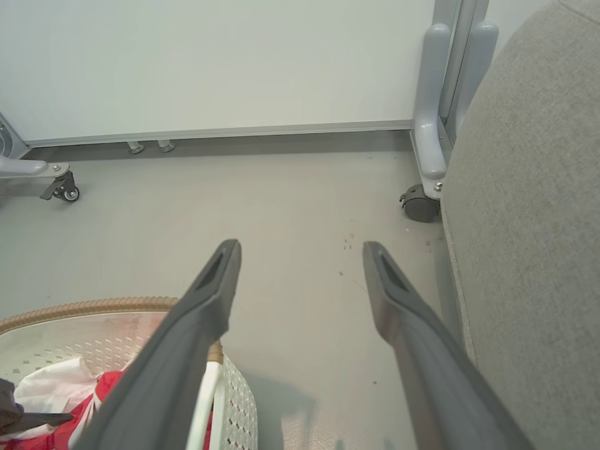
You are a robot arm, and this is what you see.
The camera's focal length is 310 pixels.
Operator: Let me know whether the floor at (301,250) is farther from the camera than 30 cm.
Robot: yes
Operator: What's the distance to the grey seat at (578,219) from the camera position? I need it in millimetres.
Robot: 154 mm
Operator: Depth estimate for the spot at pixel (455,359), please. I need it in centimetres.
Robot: 6.3 cm
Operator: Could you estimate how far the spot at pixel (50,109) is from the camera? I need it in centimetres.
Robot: 70.3 cm
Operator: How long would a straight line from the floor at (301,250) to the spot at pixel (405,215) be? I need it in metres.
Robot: 0.199 m
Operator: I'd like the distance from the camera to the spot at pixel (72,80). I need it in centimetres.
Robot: 64.8 cm
